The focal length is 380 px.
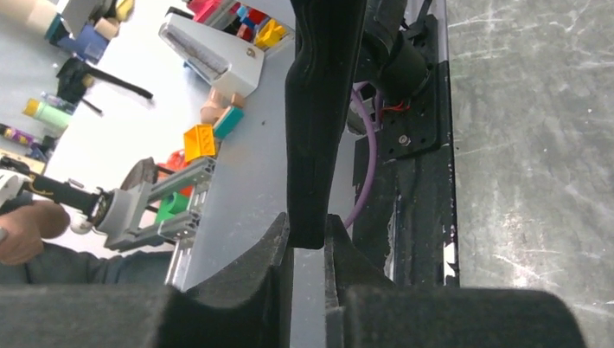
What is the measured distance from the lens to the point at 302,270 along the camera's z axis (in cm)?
45.0

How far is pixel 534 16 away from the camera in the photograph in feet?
1.20

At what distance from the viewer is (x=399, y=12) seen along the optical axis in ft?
1.18

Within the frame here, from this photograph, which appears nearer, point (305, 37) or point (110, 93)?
point (305, 37)

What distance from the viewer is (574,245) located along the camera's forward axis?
25.9 centimetres

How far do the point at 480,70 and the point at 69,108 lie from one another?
255.2cm

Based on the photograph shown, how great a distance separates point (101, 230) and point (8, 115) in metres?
1.91

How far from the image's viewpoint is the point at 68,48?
245.0 centimetres

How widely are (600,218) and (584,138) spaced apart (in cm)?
6.7

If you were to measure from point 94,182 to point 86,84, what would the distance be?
62.1 centimetres

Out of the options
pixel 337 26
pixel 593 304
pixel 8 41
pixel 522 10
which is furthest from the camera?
pixel 8 41

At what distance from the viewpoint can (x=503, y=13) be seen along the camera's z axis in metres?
0.40

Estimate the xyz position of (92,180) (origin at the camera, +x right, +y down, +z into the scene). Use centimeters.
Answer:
(-127.2, 3.9, 227.7)

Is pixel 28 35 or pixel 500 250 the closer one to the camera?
pixel 500 250

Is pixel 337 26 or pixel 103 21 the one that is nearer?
pixel 337 26

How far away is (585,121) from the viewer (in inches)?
11.36

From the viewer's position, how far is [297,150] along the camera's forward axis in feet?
0.29

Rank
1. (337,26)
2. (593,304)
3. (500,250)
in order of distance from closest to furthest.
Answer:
(337,26) < (593,304) < (500,250)

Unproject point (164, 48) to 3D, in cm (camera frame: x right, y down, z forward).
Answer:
(-102.4, -90.8, 275.4)

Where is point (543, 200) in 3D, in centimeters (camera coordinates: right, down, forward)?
(18.8, 2.1, 28.8)

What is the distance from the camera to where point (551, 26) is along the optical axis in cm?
34.7

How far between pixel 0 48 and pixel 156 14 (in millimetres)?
965

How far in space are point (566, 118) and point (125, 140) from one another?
2546 millimetres
